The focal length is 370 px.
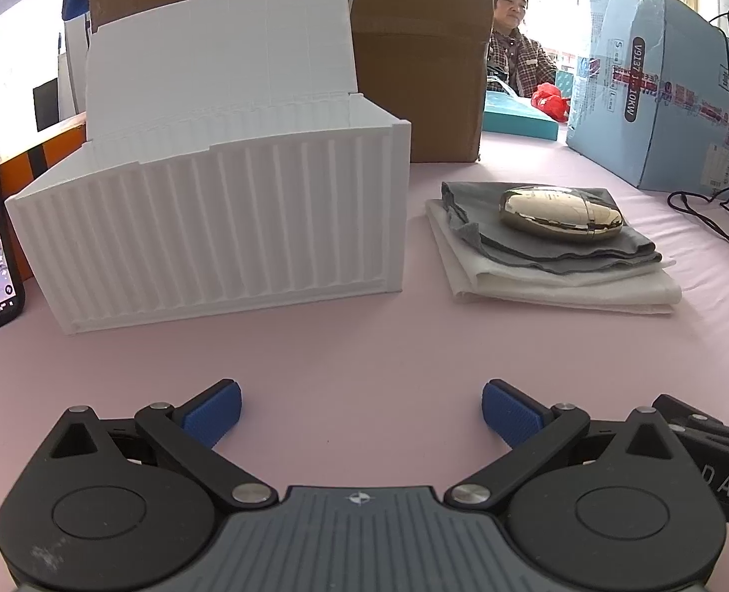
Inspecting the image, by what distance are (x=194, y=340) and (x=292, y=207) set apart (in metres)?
0.085

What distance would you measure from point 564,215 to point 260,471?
0.235 m

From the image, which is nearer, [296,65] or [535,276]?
[535,276]

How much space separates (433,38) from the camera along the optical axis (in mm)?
304

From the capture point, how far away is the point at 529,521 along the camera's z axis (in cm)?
5.0

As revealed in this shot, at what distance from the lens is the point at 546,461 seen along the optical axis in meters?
0.068

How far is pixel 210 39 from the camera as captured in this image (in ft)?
0.671

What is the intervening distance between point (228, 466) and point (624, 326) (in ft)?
0.708

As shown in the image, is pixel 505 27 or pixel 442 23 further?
pixel 505 27

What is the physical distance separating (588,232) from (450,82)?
223 mm

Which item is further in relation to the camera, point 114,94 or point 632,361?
point 114,94

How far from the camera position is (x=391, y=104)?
347 mm

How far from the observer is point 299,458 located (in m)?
0.129

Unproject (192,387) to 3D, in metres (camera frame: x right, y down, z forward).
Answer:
(-0.078, 0.042, 0.154)

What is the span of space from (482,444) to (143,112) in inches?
11.37

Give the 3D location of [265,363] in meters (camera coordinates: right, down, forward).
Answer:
(-0.046, 0.031, 0.167)

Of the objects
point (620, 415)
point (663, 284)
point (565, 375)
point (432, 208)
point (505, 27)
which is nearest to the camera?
point (620, 415)

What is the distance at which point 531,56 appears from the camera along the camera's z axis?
44.96 inches

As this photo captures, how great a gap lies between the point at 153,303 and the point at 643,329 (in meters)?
0.285

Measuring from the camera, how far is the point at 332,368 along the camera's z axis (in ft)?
0.541

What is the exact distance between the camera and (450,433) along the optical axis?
13.7 cm

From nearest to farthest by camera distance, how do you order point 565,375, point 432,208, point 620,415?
point 620,415, point 565,375, point 432,208

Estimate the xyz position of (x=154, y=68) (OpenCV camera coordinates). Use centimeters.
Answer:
(-15.1, -16.5, 20.2)
